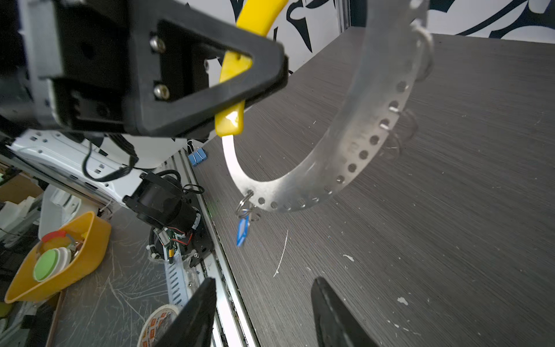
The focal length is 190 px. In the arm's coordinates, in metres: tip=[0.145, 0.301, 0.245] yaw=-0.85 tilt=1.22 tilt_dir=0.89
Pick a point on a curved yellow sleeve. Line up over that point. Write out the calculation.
Curved yellow sleeve: at (255, 18)
Spot straight below the gripper: (335, 329)
Offset right in the picture ≈ 0.030 m (measured parallel to the ground, though from here the point appears left of the landing spot)
Offset up in the picture ≈ 0.099 m
Picture right, in the arm's axes = (cos(yaw), sin(yaw)) = (cos(-0.85), sin(-0.85)) = (0.660, -0.751)
Picture up, in the arm's axes = (-sin(yaw), cos(yaw)) = (0.751, 0.660)
Move = offset right * picture right + offset up * picture up = 0.030 * (0.660, -0.751) + 0.099 * (0.751, 0.660) = (0.094, 0.043) m
Target = tip + move = (0.145, 0.301) + (0.094, 0.043) = (0.239, 0.344) m
Distance to move = sqrt(0.094^2 + 0.043^2) = 0.103 m
Lined up already (within 0.02 m)? 0.103 >= 0.02, so no
